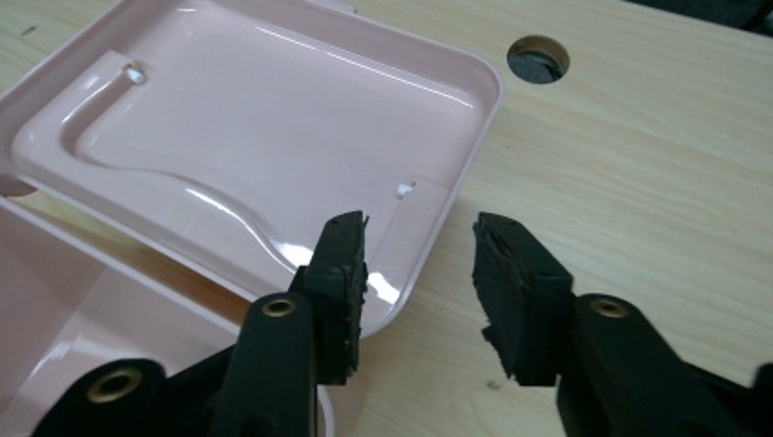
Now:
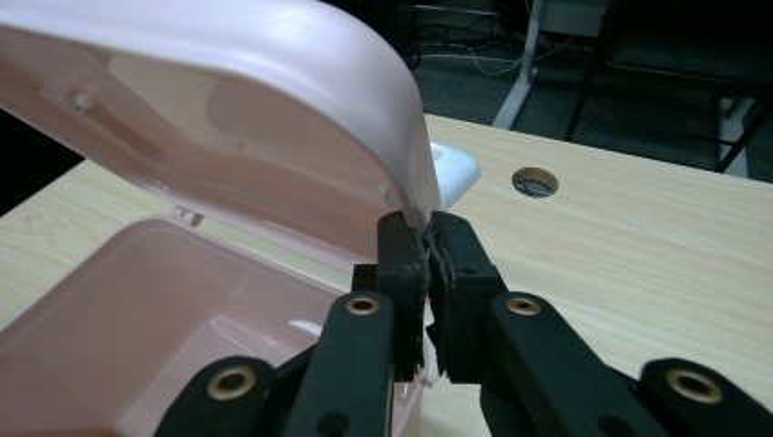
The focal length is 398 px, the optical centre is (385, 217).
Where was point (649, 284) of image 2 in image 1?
[663, 213]
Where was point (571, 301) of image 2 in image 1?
[561, 235]
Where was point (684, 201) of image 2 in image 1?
[736, 90]
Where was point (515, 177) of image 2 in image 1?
[512, 50]
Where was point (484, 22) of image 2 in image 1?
out of view
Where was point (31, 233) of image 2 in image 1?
out of view
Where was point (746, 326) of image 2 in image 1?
[769, 270]
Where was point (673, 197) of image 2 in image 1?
[722, 84]
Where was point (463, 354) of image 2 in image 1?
on the gripper
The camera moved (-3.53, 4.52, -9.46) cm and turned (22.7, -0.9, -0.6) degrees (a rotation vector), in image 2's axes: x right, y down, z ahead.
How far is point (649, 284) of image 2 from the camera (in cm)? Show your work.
Match in image 1: (663, 213)
Lens distortion: small
With the camera's turn undone = (663, 213) rotated by (-22.7, 0.9, 0.6) degrees = (695, 383)
Shift in y = 383 − 284 = 99 px
Pixels from centre = 383 − 217 = 166 px
Depth = (focal length × move down − pixels from centre × move ahead) / shift = (398 × 4.52 − 166 × (-9.46)) / 99 = (1798.96 − (-1570.36)) / 99 = 3369.32 / 99 = 34.0 cm
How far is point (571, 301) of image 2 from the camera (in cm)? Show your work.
Match in image 1: (561, 235)
Lens distortion: small
With the camera's turn undone = (561, 235) rotated by (-22.7, 0.9, 0.6) degrees = (587, 408)
Shift in y = 408 − 301 = 107 px
Pixels from centre = 408 − 217 = 191 px
Depth = (focal length × move down − pixels from centre × move ahead) / shift = (398 × 4.52 − 191 × (-9.46)) / 107 = (1798.96 − (-1806.86)) / 107 = 3605.82 / 107 = 33.7 cm
